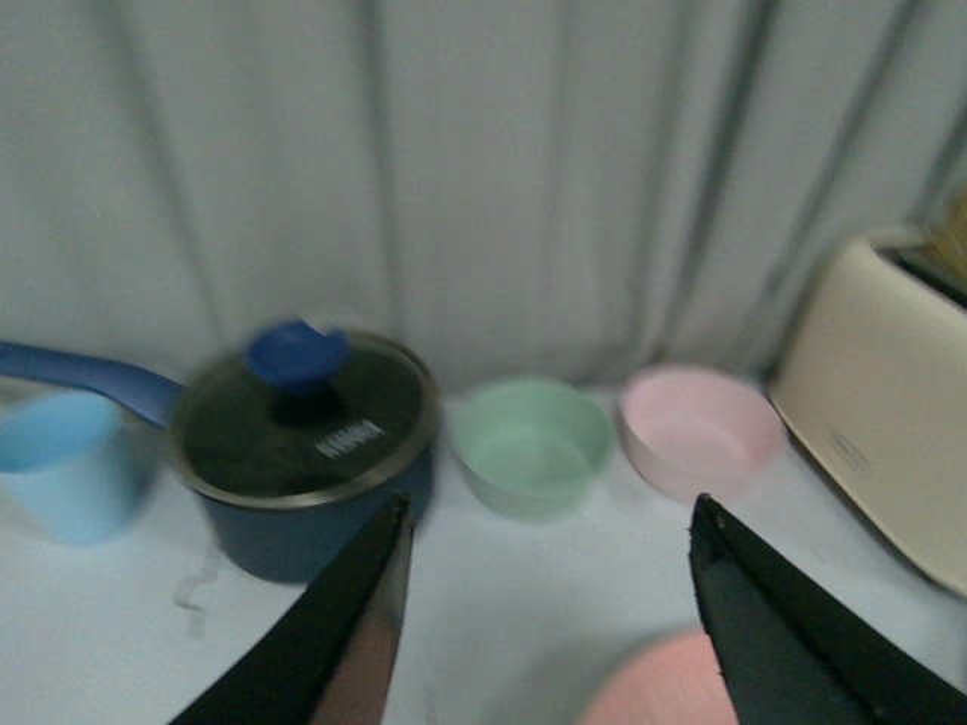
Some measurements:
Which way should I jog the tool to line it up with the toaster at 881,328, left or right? right
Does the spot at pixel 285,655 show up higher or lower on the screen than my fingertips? lower
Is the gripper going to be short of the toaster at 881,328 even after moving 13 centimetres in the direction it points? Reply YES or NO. YES
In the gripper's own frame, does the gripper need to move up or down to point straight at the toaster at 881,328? down
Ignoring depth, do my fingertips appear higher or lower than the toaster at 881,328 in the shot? lower
